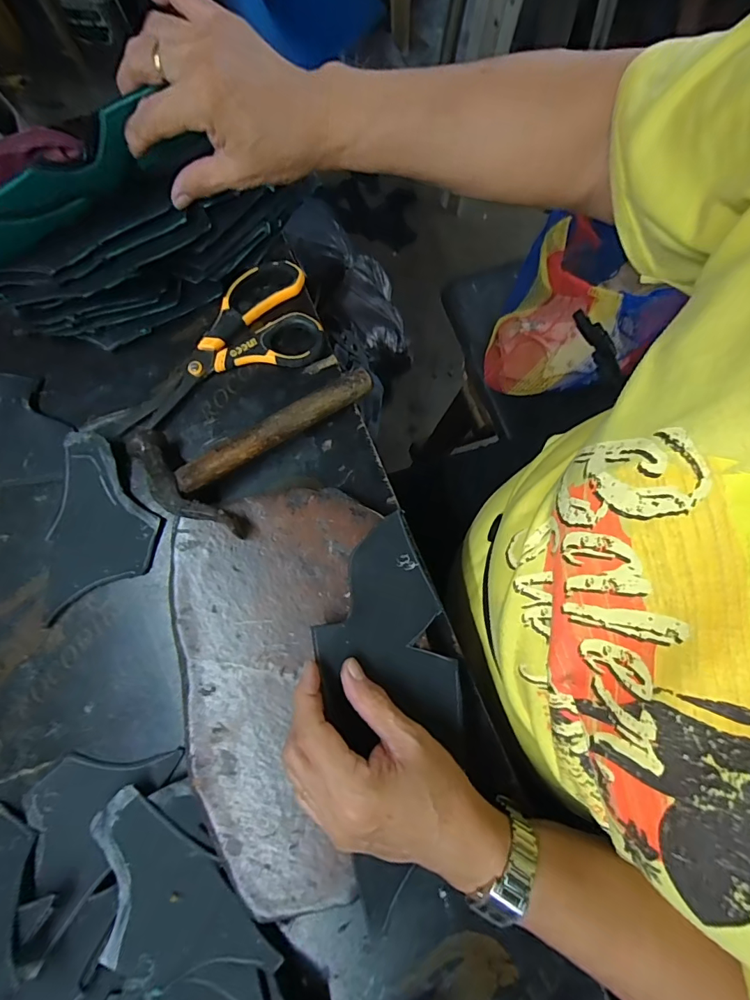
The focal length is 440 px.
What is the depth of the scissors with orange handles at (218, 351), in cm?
37.6
